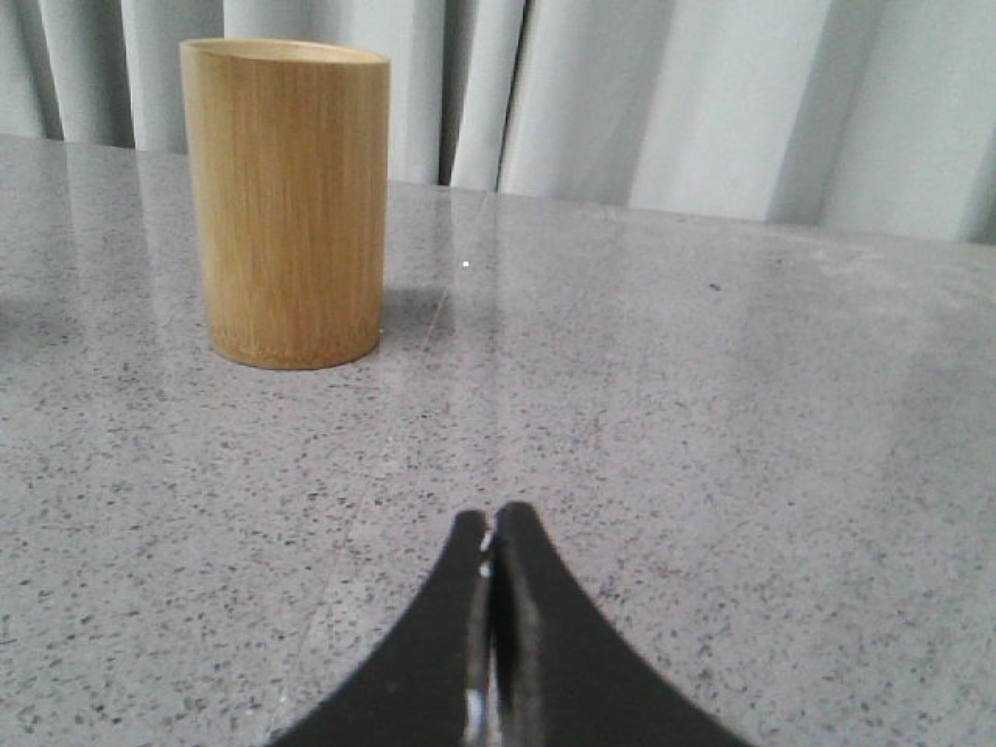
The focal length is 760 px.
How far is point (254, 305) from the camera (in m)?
0.32
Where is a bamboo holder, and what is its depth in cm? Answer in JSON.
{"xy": [285, 115], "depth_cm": 28.9}
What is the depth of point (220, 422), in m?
0.29
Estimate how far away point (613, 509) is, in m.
0.27
